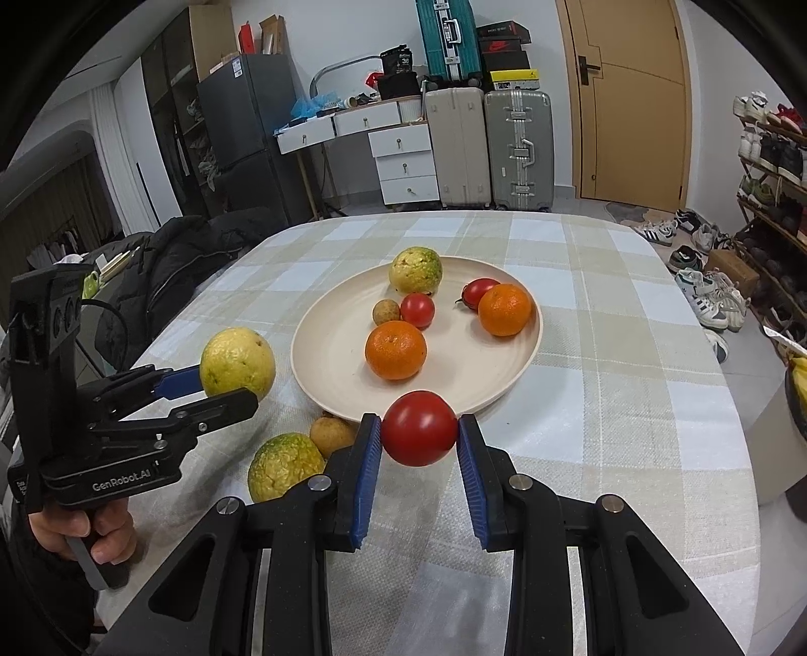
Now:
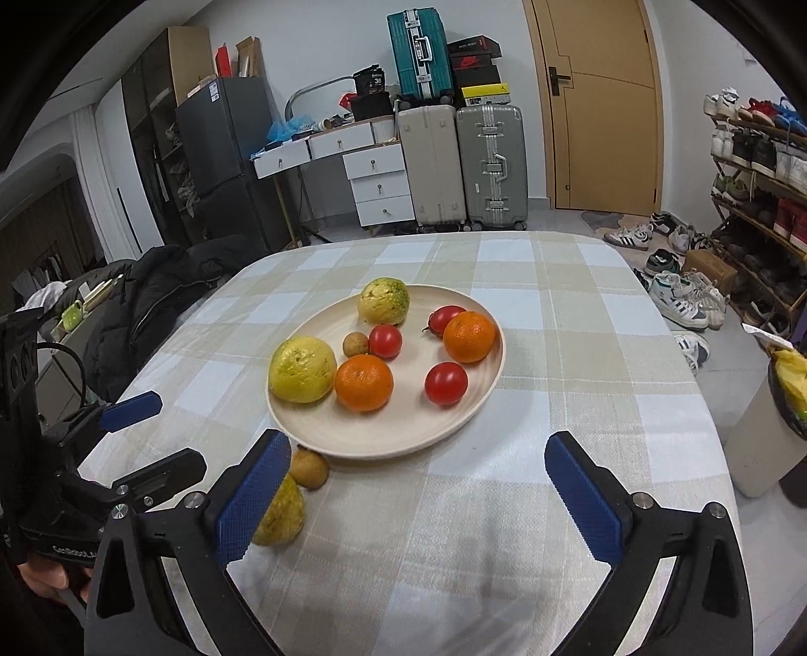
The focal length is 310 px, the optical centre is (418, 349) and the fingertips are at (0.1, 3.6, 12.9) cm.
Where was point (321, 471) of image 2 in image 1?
[346, 439]
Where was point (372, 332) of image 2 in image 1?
[404, 300]
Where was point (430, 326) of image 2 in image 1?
[464, 298]
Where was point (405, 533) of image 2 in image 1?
[434, 508]
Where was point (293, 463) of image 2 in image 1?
[318, 430]
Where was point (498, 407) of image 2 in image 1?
[532, 382]
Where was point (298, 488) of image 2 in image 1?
[321, 457]
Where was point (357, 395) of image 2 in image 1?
[389, 361]
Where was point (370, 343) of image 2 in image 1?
[401, 311]
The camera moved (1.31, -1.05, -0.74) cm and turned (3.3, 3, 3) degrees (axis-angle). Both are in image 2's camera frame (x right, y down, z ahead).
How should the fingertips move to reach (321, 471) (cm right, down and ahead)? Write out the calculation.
In image 1: (346, 439)
Lens distortion: too large to triangulate
Estimated depth ≈ 17.9 cm
Right of the camera ≈ -6.2 cm
Down from the camera ≈ 7.7 cm
From the fingertips = (right, down, depth) − fingertips = (-6.2, 7.7, 17.9) − (0.1, 3.6, 12.9) = (-6.3, 4.1, 5.0) cm
Would the fingertips close on that exact spot? no
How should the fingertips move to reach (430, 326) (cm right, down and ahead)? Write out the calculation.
In image 1: (464, 298)
Lens distortion: small
With the camera's turn undone = (464, 298) rotated by (-3.3, -3, -3) degrees = (445, 315)
Parallax in x = 445 − 430 = 15 px
Pixels from centre = 445 − 418 = 27 px
Depth = (focal length × move right − pixels from centre × move ahead) ÷ parallax = (310 × 1.31 − 27 × (-0.74)) ÷ 15 = (406.1 − (-19.98)) ÷ 15 = 426.08 ÷ 15 = 28.4 cm
Right of the camera = (x − centre x) × depth ÷ focal length = (430 − 418) × 28.4 ÷ 310 = 1.1 cm
Down from the camera = (y − centre y) × depth ÷ focal length = (326 − 349) × 28.4 ÷ 310 = -2.1 cm
From the fingertips = (right, down, depth) − fingertips = (1.1, -2.1, 28.4) − (0.1, 3.6, 12.9) = (1.0, -5.7, 15.5) cm
Would the fingertips close on that exact spot? no
